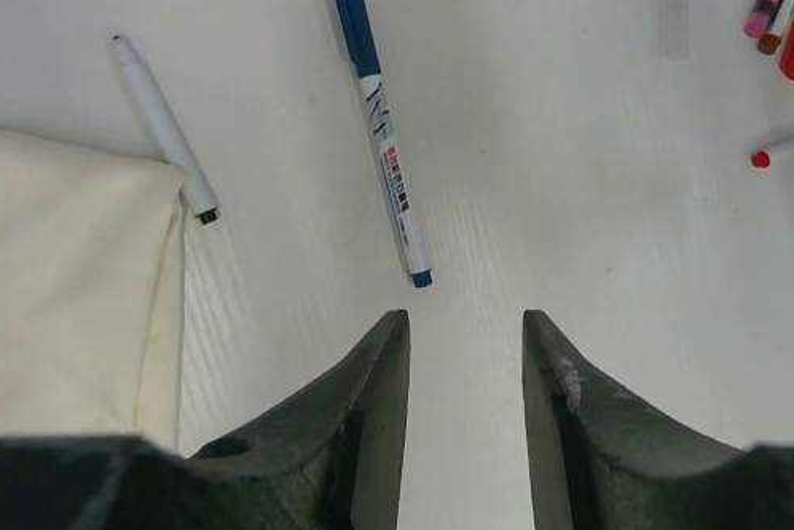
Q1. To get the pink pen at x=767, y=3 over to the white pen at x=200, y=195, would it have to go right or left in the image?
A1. Left

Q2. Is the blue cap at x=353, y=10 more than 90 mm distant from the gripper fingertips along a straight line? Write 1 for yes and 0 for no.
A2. 1

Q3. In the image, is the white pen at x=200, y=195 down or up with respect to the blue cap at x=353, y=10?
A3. Down

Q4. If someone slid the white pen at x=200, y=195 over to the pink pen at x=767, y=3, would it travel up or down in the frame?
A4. Up

